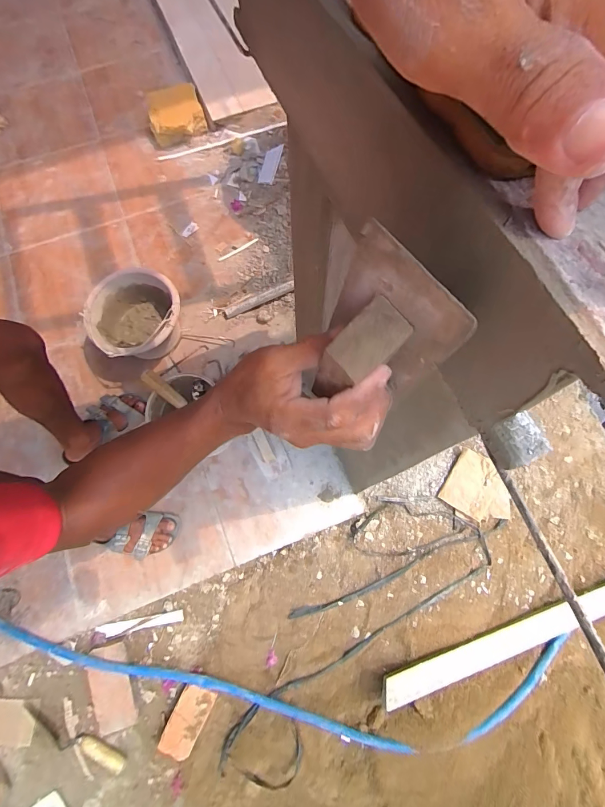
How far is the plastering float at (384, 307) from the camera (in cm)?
20.9
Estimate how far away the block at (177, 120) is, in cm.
128.7
